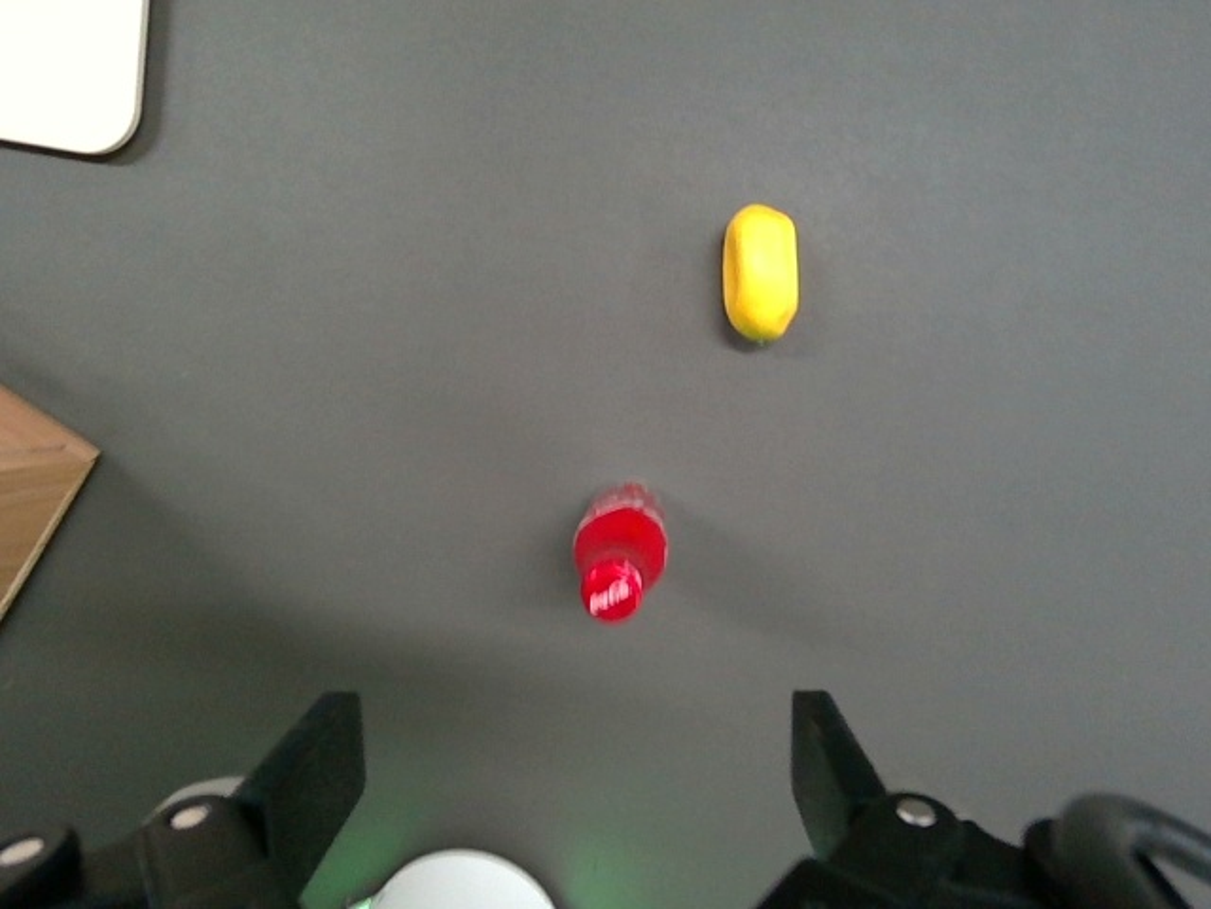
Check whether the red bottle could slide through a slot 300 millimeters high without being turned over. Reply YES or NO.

YES.

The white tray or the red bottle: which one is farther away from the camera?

The white tray, by depth.

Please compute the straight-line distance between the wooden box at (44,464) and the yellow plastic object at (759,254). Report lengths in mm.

My estimate is 476 millimeters.

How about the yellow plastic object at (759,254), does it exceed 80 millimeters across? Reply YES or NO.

NO.

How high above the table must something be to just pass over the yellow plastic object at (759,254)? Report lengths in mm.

It reaches 46 millimeters.

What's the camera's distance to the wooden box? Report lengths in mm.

Close to 468 millimeters.

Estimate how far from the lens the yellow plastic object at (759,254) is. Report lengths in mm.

443 millimeters, roughly.

